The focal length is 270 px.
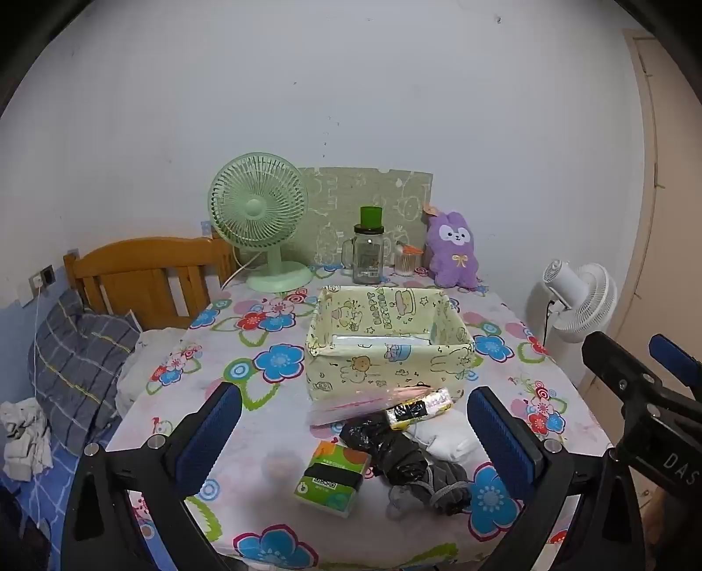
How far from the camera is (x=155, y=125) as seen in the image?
1.735ft

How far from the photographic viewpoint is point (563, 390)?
1.083ft

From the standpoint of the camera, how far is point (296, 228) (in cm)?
55.3

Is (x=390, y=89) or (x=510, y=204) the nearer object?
(x=390, y=89)

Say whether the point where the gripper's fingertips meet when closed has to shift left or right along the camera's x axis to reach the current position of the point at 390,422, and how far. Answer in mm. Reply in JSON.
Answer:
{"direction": "right", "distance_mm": 39}

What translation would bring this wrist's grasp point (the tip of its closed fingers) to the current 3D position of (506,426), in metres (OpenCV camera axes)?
(0.052, 0.005, -0.056)

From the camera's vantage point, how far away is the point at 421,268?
2.549 ft

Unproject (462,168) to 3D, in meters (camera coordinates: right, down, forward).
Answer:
(0.312, -0.397, 0.658)

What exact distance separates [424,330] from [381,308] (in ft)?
0.275

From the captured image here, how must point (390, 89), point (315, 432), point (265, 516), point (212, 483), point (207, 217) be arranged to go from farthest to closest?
point (207, 217), point (390, 89), point (315, 432), point (212, 483), point (265, 516)

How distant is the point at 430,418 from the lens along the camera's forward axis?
0.275 meters

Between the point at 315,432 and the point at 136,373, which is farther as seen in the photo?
the point at 136,373

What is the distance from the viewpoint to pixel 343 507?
0.634ft

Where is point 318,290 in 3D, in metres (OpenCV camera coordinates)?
(-0.083, -0.039, 0.635)

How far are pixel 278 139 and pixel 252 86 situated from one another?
0.196 meters

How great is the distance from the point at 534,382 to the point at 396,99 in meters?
0.734

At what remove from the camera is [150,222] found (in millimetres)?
682

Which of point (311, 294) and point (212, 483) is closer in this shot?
point (212, 483)

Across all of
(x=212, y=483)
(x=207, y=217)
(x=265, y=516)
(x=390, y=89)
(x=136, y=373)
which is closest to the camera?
(x=265, y=516)

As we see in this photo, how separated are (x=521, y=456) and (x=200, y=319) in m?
0.579

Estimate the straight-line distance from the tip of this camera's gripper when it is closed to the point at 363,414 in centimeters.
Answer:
16.7

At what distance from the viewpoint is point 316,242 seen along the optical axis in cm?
76.0

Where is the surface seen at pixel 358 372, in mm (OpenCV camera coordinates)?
(5, 73, 299)

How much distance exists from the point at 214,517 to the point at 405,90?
921 millimetres

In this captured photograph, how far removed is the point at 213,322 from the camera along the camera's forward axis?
0.498 meters

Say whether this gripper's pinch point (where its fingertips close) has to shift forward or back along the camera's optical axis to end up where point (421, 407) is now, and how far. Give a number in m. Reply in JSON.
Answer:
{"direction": "forward", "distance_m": 0.136}

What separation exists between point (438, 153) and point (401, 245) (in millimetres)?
293
